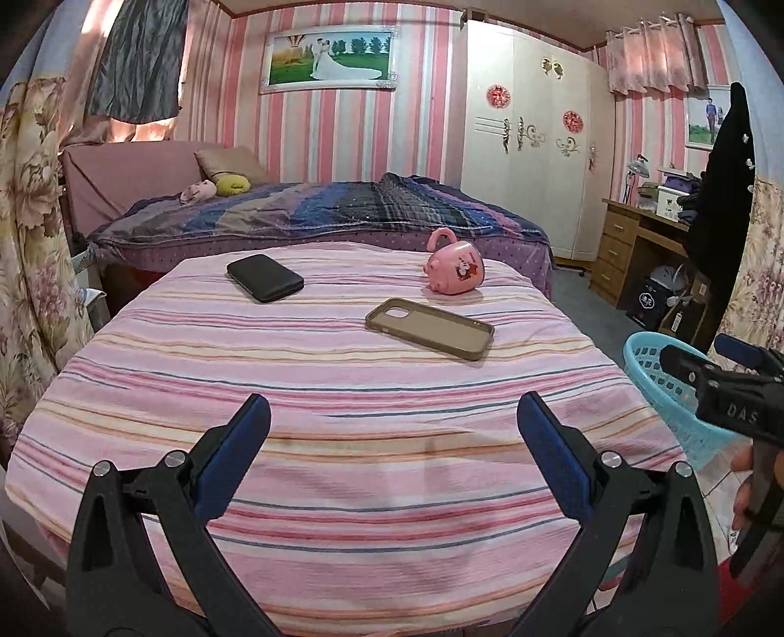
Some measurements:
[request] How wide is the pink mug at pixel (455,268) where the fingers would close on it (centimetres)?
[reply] 8.2
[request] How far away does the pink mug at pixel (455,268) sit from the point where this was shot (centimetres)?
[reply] 42.8
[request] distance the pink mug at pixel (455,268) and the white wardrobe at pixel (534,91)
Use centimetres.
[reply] 250.8
